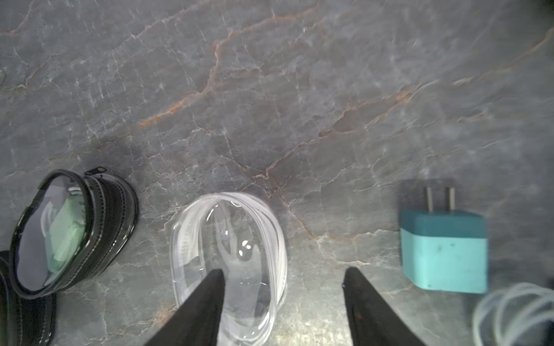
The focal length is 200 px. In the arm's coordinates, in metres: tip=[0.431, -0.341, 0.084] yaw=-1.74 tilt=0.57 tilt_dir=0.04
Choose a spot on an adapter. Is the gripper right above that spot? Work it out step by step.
Adapter: pixel (443, 248)
Where the gripper would land: (290, 242)
Gap right in the picture ≈ 0.099 m
Gap up in the picture ≈ 0.008 m (measured parallel to the ground, though from here the point appears below the landing spot)
Picture right, in the arm's axes = (cos(yaw), sin(yaw)) = (cos(-1.74), sin(-1.74)) = (-0.168, -0.986)
Picture up, in the arm's axes = (-sin(yaw), cos(yaw)) = (0.986, -0.168)
Move = gap right × picture right + gap up × picture up = 0.099 × (-0.168, -0.986) + 0.008 × (0.986, -0.168) = (-0.009, -0.099) m
New position = tip + move = (0.431, -0.341) + (-0.009, -0.099) = (0.422, -0.440) m
Length of the move = √((-0.009)² + (-0.099)²) = 0.099 m
Lined up (within 0.02 m)? 0.099 ≥ 0.02, so no
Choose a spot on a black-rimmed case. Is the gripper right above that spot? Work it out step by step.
Black-rimmed case: pixel (69, 230)
Where the gripper would land: (290, 242)
Gap right in the picture ≈ -0.173 m
Gap up in the picture ≈ 0.012 m
Picture right, in the arm's axes = (cos(yaw), sin(yaw)) = (cos(-1.74), sin(-1.74)) = (-0.168, -0.986)
Picture up, in the arm's axes = (-sin(yaw), cos(yaw)) = (0.986, -0.168)
Move = gap right × picture right + gap up × picture up = -0.173 × (-0.168, -0.986) + 0.012 × (0.986, -0.168) = (0.041, 0.169) m
New position = tip + move = (0.431, -0.341) + (0.041, 0.169) = (0.472, -0.172) m
Length of the move = √(0.041² + 0.169²) = 0.174 m
Lined up (within 0.02 m)? 0.174 ≥ 0.02, so no
